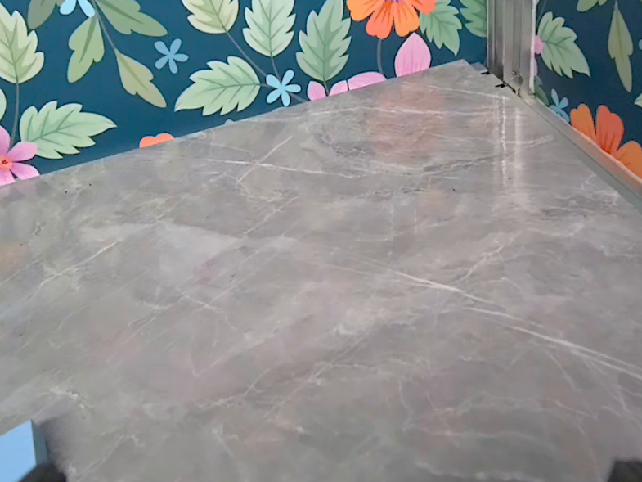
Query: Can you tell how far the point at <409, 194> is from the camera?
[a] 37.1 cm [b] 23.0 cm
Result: [a]
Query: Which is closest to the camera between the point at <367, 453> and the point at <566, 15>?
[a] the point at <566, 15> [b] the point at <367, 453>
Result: [b]
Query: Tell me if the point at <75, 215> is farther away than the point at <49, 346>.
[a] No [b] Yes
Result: [b]
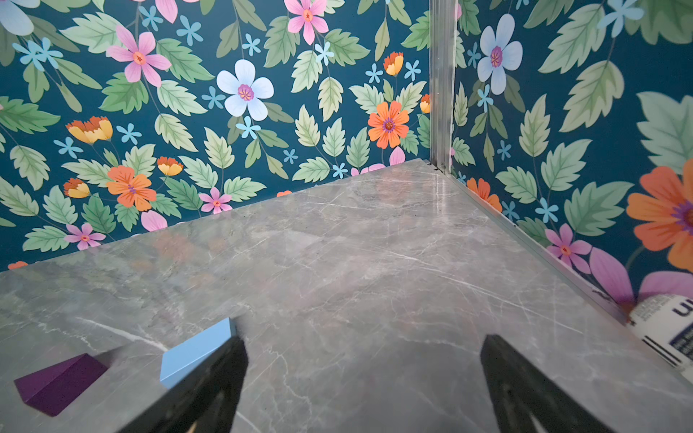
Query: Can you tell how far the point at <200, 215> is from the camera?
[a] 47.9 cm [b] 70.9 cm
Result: [a]
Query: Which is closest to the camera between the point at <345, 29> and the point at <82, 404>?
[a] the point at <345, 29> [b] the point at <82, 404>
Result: [b]
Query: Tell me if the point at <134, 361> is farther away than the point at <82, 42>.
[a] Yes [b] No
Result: [b]
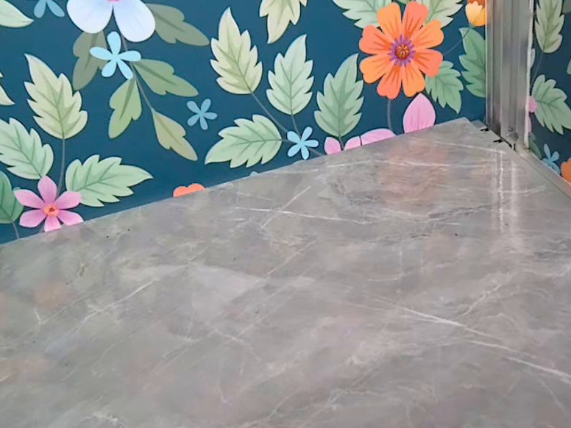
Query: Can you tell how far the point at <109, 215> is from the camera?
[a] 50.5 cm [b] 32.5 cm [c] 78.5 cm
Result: [a]
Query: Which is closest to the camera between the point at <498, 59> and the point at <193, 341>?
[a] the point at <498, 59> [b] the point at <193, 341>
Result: [b]
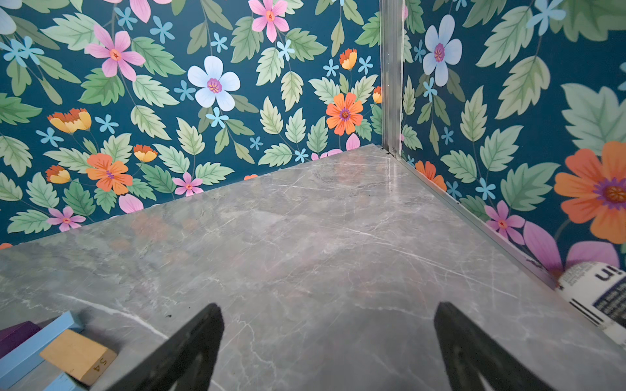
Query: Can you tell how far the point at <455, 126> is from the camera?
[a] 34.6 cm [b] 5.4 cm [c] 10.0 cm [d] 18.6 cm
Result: [a]
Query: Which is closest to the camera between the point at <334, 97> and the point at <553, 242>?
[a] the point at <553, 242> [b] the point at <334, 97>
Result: [a]
